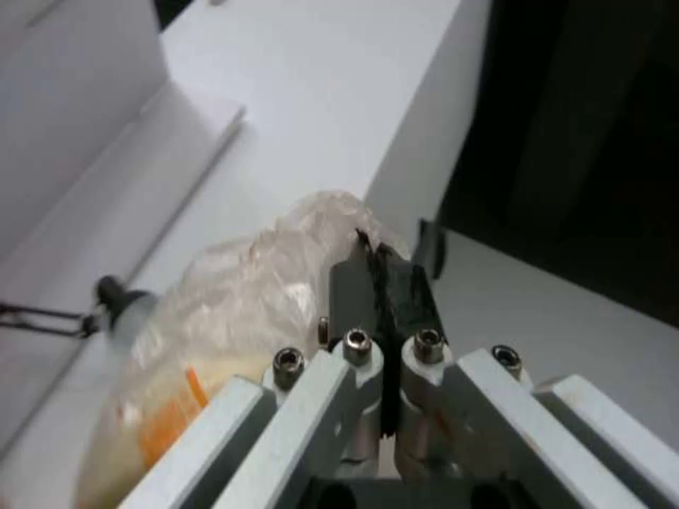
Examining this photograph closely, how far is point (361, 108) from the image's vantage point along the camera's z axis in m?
1.163

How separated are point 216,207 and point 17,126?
1.828 ft

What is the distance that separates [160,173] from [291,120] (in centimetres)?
45.8

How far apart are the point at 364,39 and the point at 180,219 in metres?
0.832

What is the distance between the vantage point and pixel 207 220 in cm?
106.4

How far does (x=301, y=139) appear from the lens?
1.144 meters

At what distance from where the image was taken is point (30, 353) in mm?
909

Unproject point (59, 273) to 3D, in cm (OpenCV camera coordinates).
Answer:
(-84.5, 4.7, 102.4)

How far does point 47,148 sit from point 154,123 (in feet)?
1.068

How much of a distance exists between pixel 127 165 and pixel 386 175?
35.09 inches

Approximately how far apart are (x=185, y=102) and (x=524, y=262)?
2632 mm

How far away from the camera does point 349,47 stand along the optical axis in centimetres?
131.0

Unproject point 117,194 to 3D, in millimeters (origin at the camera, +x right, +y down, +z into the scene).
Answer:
(-747, -148, 1139)

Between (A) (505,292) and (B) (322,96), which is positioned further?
(A) (505,292)

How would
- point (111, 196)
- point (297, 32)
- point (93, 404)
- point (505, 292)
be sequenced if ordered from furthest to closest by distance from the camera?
point (505, 292), point (297, 32), point (111, 196), point (93, 404)

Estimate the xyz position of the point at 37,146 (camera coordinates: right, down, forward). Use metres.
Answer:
(-0.914, -0.240, 1.030)

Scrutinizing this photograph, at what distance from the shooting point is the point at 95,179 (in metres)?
1.182

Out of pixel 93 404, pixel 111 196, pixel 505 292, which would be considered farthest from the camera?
pixel 505 292

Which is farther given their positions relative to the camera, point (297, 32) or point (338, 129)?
point (297, 32)

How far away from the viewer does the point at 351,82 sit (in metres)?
1.225

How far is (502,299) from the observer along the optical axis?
2.702 metres

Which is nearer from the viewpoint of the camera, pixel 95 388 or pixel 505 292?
pixel 95 388

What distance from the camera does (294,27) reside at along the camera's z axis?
1414mm
